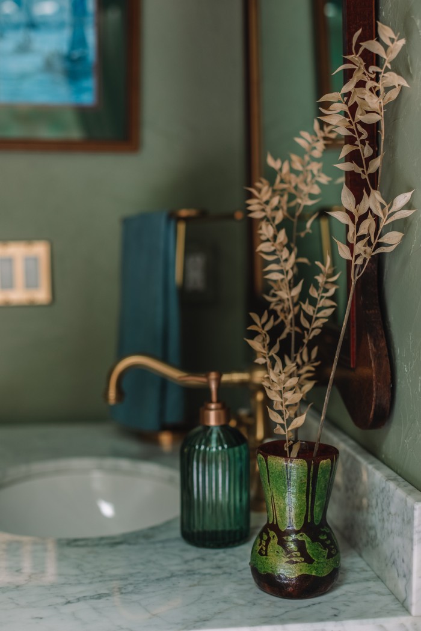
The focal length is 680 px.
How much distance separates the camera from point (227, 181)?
1553 mm

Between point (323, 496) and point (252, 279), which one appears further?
point (252, 279)

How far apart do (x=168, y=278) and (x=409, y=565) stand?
2.59 feet

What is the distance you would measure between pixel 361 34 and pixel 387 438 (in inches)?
17.3

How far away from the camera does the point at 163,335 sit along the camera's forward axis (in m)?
1.32

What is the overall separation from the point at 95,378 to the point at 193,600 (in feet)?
2.90

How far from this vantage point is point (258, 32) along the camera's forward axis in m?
1.35

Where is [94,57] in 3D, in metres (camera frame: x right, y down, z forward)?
(-0.25, -0.55, 1.46)

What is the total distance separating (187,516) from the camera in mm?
842

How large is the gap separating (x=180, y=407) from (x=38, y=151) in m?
0.63

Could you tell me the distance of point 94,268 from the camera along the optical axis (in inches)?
59.3

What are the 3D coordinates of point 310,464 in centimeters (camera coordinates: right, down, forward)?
(10, 15, 67)

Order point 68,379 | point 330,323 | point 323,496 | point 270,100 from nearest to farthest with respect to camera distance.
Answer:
point 323,496
point 330,323
point 270,100
point 68,379

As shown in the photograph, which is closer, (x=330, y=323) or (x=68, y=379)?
(x=330, y=323)

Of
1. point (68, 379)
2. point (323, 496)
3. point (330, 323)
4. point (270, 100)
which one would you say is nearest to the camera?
point (323, 496)

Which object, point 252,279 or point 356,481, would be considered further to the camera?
point 252,279

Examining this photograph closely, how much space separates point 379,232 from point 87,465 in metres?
0.76

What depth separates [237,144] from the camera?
5.06 ft

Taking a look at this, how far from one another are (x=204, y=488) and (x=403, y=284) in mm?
350

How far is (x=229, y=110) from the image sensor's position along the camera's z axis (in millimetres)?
1530

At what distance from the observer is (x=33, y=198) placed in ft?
4.83

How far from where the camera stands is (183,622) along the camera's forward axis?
64 cm

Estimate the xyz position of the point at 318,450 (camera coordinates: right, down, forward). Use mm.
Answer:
(115, 143, 722)
